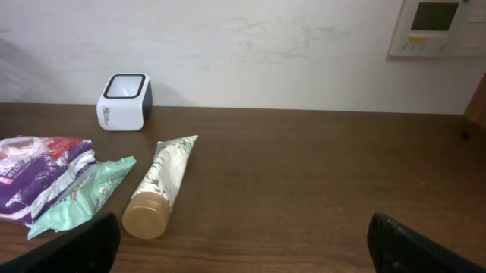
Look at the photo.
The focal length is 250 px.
Question: Is the left half of the image free of the tube?
Answer: no

Question: Hit the tube sideways toward the nearest side edge of the frame. Which way is that, right or left?
Answer: left

Question: Assuming grippers parked at each side edge of the image and the closer one picks things up, will the left gripper pick up the mint-green packet @ (80,203)?
Answer: yes

Question: If the image centre were the origin and the x-axis pointed left, would the mint-green packet @ (80,203)'s x value be negative or positive?
Answer: positive

